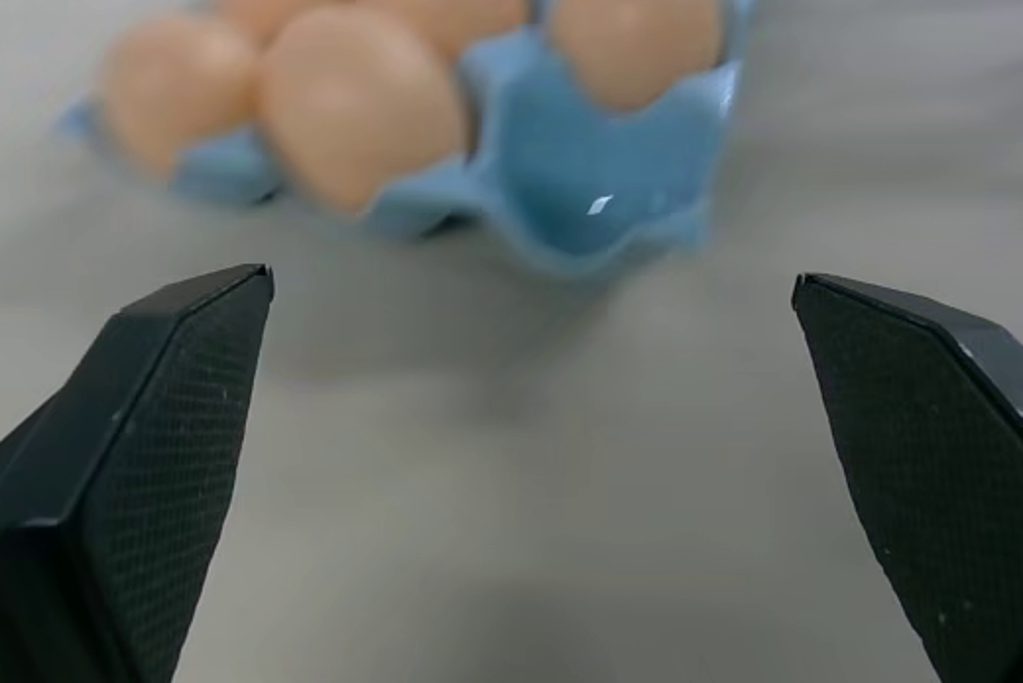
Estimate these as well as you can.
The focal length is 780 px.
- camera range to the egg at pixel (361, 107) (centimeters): 15.5
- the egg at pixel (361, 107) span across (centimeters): 3.9
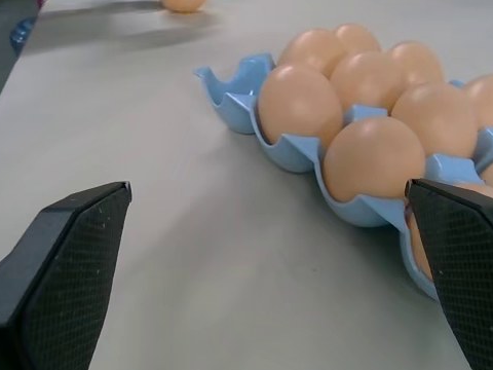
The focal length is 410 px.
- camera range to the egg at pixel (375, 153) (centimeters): 16.2
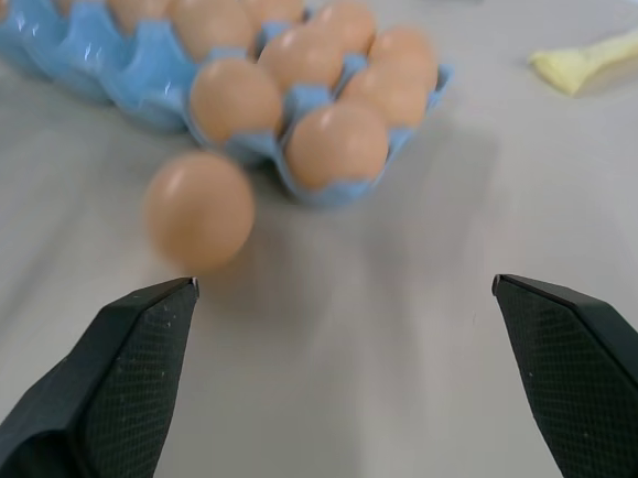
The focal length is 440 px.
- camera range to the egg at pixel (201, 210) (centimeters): 15.2
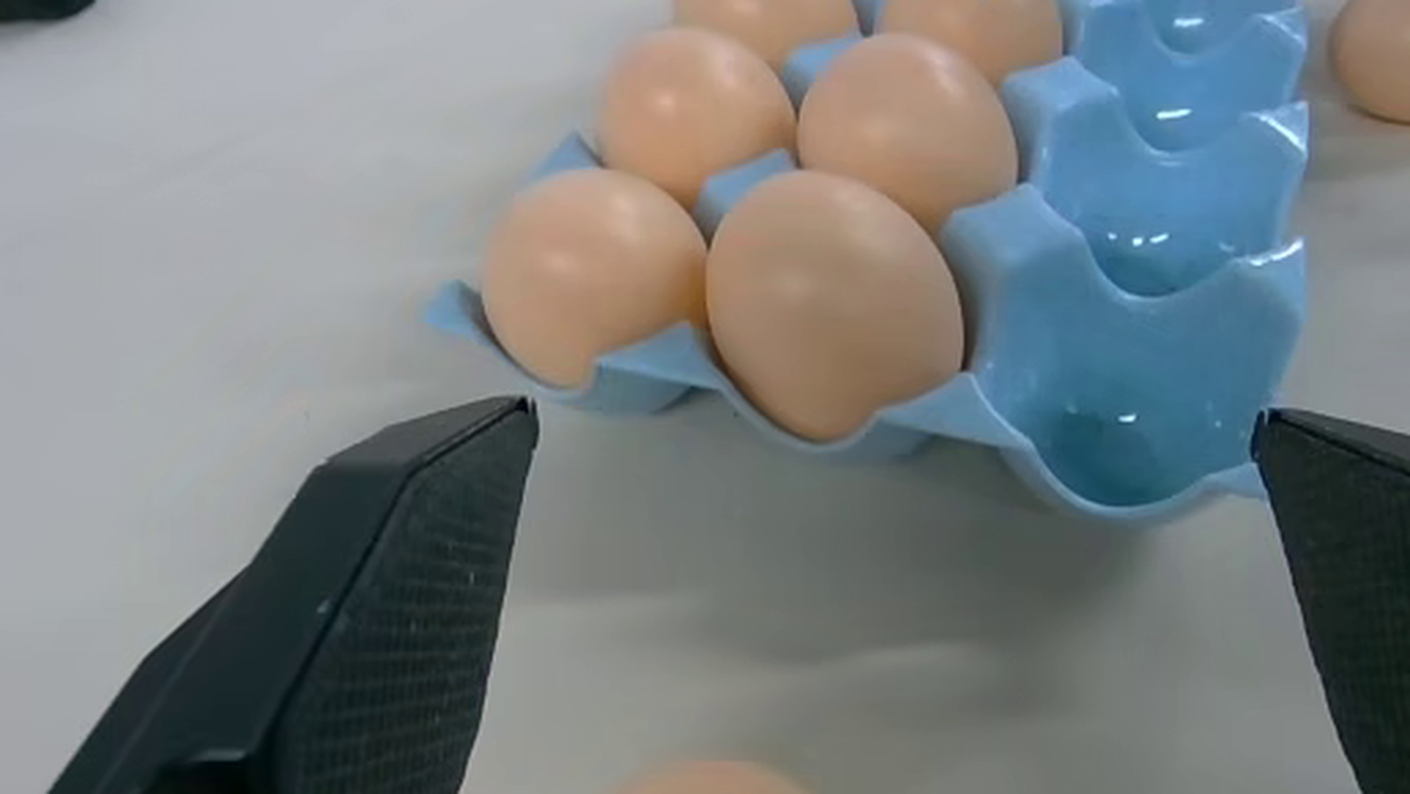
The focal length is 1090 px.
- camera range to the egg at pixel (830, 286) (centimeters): 16.7
